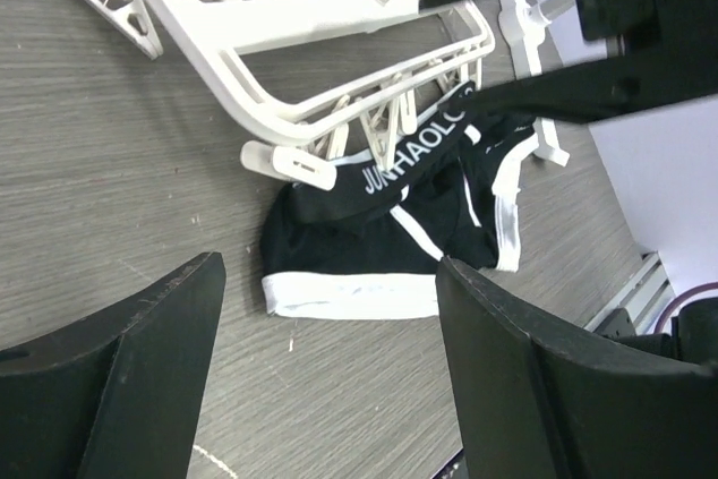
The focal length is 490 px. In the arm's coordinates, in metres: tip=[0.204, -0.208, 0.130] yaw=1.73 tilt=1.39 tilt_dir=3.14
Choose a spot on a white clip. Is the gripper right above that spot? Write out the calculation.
White clip: at (129, 14)
Going straight down, the gripper lands at: (170, 332)
Error right in the picture ≈ -0.054 m
Error up in the picture ≈ 0.151 m
Picture right, in the arm's axes = (cos(yaw), sin(yaw)) = (cos(1.73), sin(1.73)) = (-0.159, 0.987)
Picture up, in the arm's axes = (-sin(yaw), cos(yaw)) = (-0.987, -0.159)
Move = error right × picture right + error up × picture up = -0.054 × (-0.159, 0.987) + 0.151 × (-0.987, -0.159) = (-0.140, -0.077) m
Goal = tip + move = (0.204, -0.208) + (-0.140, -0.077) = (0.064, -0.285) m
Distance to move = √((-0.140)² + (-0.077)²) = 0.160 m
Lined up (within 0.02 m)? 0.160 ≥ 0.02, so no
